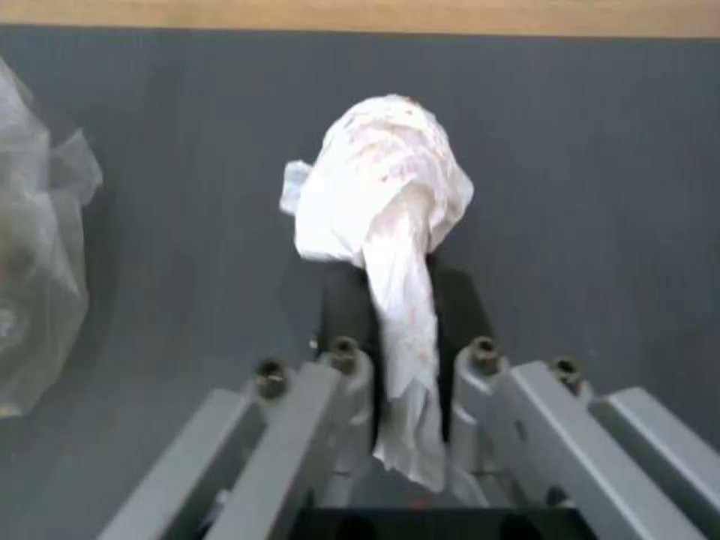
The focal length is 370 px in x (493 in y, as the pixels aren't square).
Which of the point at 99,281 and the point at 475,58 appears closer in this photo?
the point at 99,281

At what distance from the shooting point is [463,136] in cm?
13.1

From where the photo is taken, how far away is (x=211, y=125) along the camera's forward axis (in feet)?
0.419

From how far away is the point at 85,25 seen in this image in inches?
5.51

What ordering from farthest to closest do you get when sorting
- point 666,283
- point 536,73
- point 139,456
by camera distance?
point 536,73 → point 666,283 → point 139,456

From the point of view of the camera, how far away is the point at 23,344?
103 millimetres

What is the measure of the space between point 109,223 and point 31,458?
0.053 meters

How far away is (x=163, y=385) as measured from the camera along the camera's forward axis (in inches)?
4.00

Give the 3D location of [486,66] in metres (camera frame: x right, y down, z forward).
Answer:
(0.049, -0.060, 0.141)

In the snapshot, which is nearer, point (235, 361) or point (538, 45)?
point (235, 361)

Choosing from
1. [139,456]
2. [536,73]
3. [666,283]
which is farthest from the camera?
[536,73]

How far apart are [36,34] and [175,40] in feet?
0.168

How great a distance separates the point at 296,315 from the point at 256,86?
0.224 ft

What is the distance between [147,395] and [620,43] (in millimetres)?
197

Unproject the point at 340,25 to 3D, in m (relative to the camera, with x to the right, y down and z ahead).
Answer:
(-0.008, -0.074, 0.145)

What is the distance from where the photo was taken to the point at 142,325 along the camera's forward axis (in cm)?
10.6

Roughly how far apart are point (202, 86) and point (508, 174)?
11.2 centimetres

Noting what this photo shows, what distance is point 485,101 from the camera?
0.136 metres

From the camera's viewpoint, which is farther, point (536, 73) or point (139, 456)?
point (536, 73)

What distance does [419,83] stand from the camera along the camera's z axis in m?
0.137

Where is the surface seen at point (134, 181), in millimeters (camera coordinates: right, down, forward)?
(-75, -23, 120)

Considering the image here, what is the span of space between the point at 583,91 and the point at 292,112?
0.366 feet

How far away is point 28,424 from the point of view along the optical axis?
0.097 metres
